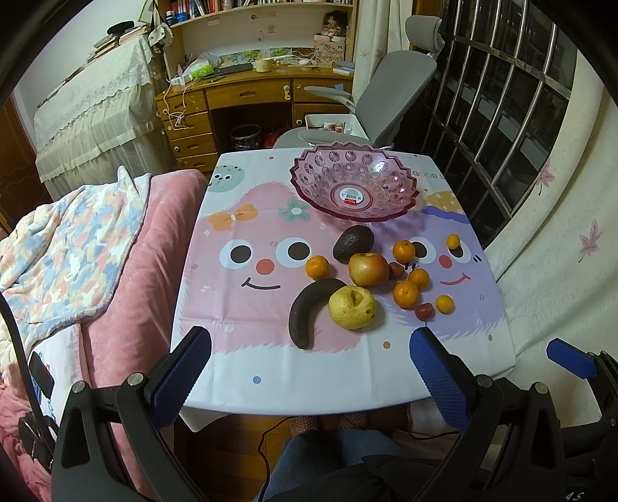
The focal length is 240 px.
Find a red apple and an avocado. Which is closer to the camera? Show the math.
Red apple: at (367, 269), depth ≈ 36.6 cm
Avocado: at (357, 239), depth ≈ 40.7 cm
Compare the depths: 36.6 < 40.7
Answer: red apple
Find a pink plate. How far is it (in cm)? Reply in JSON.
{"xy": [352, 182], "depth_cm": 56.0}
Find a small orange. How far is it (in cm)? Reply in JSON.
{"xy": [404, 251], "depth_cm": 41.5}
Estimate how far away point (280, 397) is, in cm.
31.6
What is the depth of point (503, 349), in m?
0.335
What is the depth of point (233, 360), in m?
0.345
